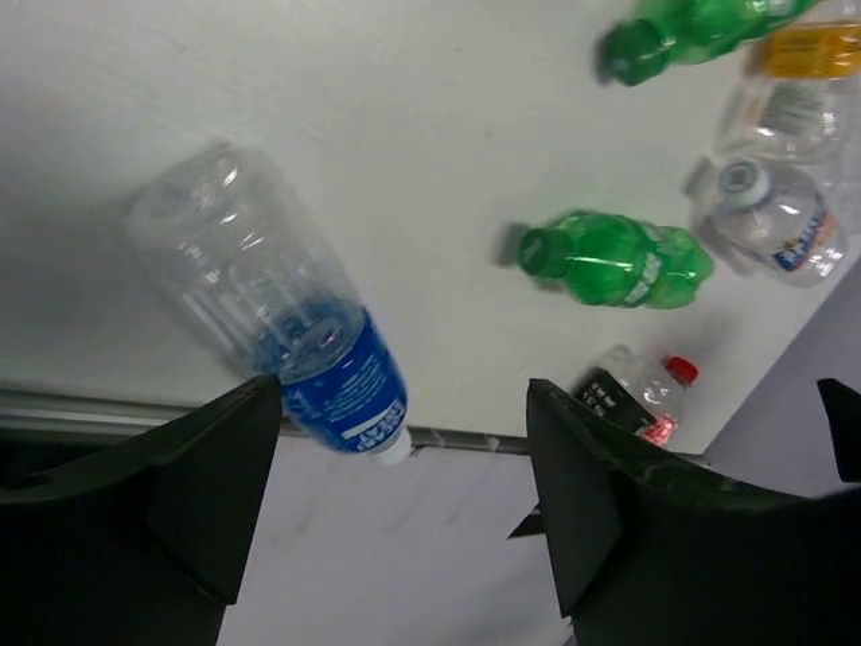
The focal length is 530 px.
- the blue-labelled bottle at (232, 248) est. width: 7.7cm.
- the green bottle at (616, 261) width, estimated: 5.8cm.
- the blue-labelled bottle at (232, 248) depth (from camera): 25.3cm.
